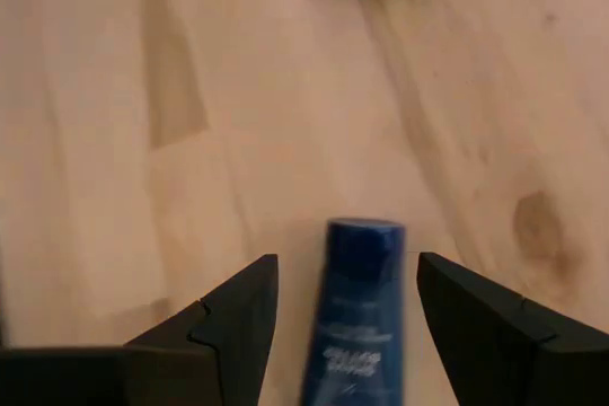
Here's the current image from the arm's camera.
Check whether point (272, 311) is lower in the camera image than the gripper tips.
yes

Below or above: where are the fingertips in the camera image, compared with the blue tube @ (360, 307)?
above

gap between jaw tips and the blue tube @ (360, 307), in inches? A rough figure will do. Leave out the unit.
1

